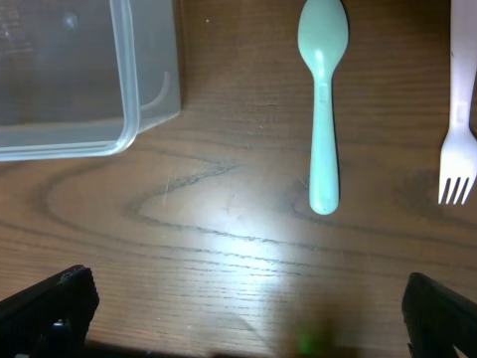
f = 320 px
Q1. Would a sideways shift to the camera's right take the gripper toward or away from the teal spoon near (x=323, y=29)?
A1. toward

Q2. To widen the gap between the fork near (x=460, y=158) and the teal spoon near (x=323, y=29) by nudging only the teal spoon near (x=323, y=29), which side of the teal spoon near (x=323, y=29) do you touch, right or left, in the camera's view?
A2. right

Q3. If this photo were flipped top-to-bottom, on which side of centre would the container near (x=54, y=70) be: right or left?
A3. left

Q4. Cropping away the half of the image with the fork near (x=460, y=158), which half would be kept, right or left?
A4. left

